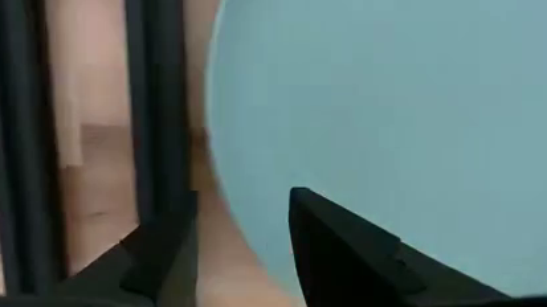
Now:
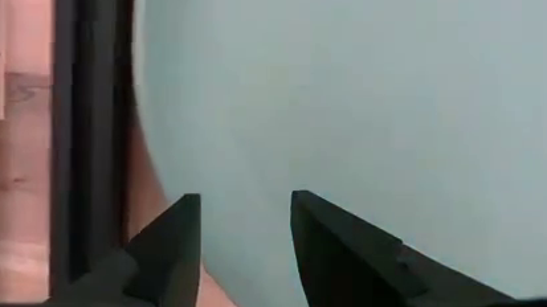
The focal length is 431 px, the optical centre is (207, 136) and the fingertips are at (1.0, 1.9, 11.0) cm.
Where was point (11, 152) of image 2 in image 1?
[91, 192]
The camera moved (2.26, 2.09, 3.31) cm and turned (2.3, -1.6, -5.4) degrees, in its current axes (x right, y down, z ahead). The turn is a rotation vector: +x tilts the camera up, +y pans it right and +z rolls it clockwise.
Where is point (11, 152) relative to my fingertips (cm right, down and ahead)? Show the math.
Same point in image 1: (91, 192)
Lens distortion: small
With the camera's turn undone = (91, 192) rotated by (-2.3, 1.6, 5.4) degrees = (98, 199)
Disparity in x = 98 - 11 = 87 px
Pixels from centre = 98 - 207 = -109 px
Depth = (focal length * move right - pixels from centre * move ahead) / disparity = (431 * 2.26 - (-109) * 3.31) / 87 = (974.06 - (-360.79)) / 87 = 1334.85 / 87 = 15.3 cm
Right of the camera = (x - centre x) * depth / focal length = (11 - 207) * 15.3 / 431 = -7.0 cm
Down from the camera = (y - centre y) * depth / focal length = (152 - 136) * 15.3 / 431 = 0.6 cm
Offset = (right, down, depth) - fingertips = (-7.0, 0.6, 15.3) - (1.0, 1.9, 11.0) = (-8.0, -1.3, 4.3) cm
Between the fingers? no
